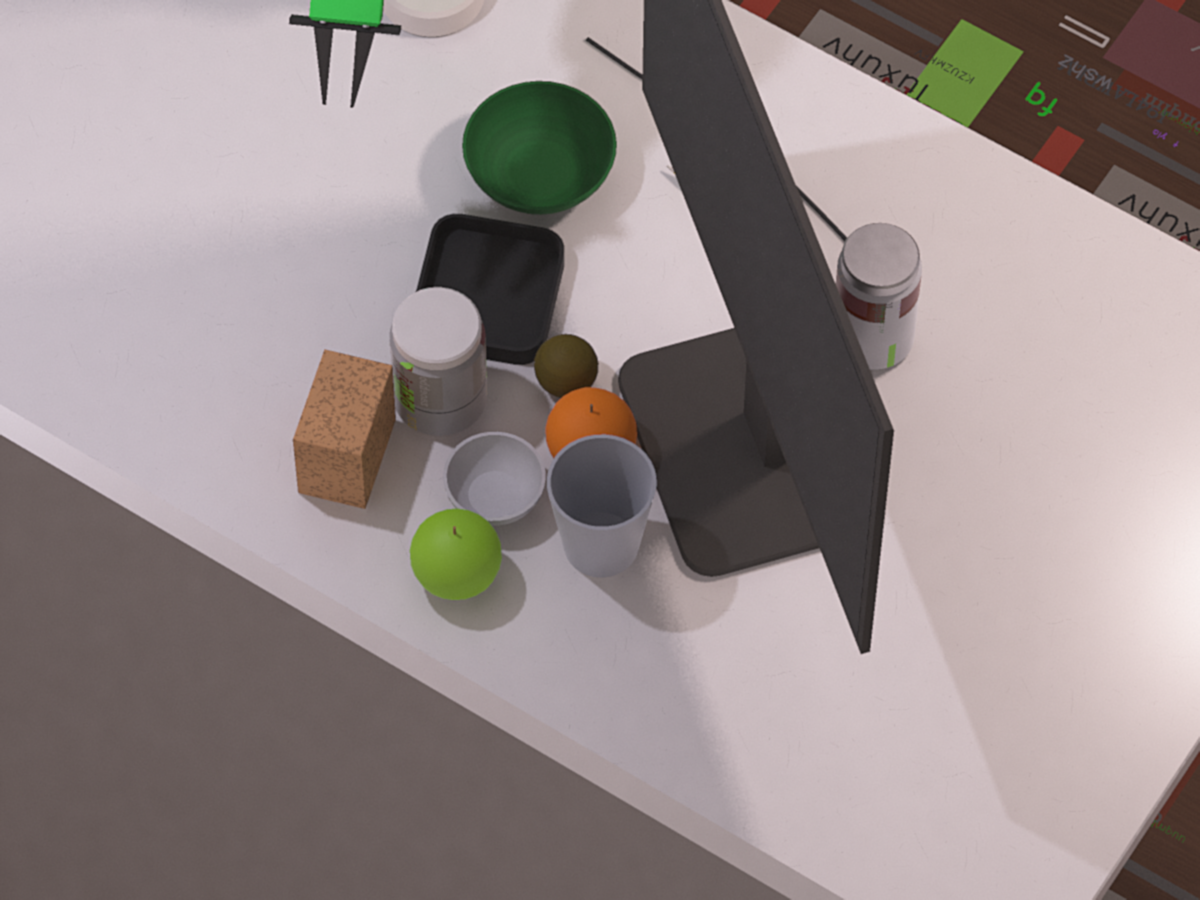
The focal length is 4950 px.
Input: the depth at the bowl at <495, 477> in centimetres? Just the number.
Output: 411
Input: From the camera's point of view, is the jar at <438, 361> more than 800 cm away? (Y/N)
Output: N
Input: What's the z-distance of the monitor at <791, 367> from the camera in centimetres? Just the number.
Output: 384
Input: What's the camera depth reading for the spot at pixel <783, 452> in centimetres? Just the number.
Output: 396
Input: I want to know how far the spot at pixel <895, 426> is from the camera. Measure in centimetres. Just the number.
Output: 414
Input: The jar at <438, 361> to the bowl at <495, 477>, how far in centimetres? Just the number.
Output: 13
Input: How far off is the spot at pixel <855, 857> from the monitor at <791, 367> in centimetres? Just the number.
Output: 41
